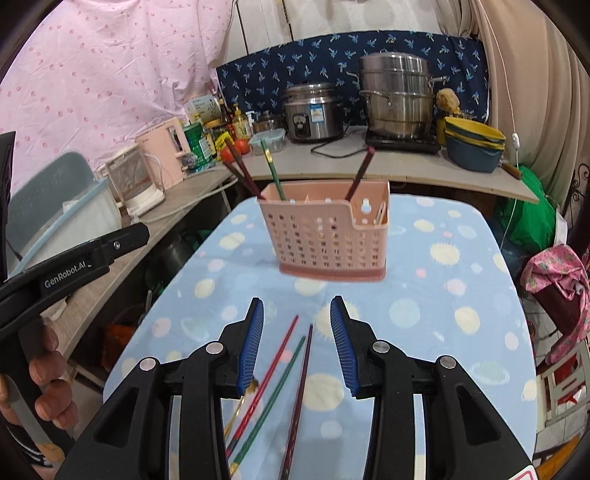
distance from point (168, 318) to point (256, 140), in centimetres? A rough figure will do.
76 centimetres
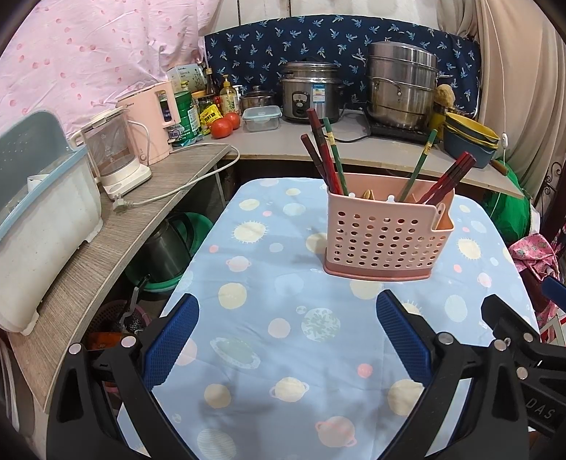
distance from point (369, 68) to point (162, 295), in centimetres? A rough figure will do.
103 centimetres
